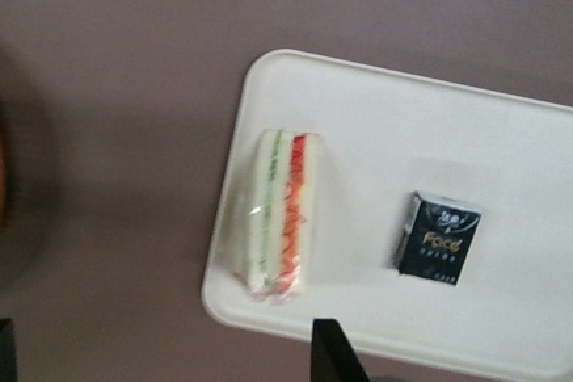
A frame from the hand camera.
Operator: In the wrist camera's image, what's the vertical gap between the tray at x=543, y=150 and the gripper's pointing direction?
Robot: 10mm up
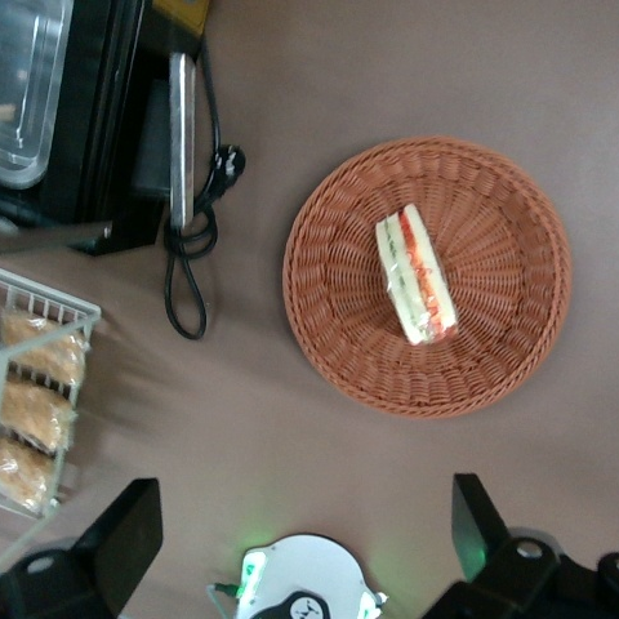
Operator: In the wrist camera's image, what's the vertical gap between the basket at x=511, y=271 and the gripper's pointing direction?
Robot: 37mm up
